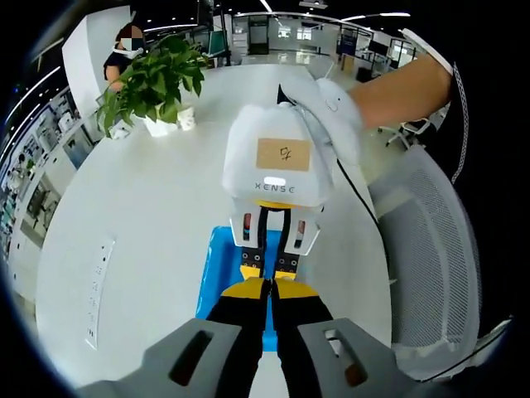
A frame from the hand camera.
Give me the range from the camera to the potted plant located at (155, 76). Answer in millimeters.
292mm
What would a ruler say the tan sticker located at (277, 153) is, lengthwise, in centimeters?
2.5cm
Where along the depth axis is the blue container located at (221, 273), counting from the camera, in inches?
9.9in
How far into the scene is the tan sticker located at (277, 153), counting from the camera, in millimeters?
80mm
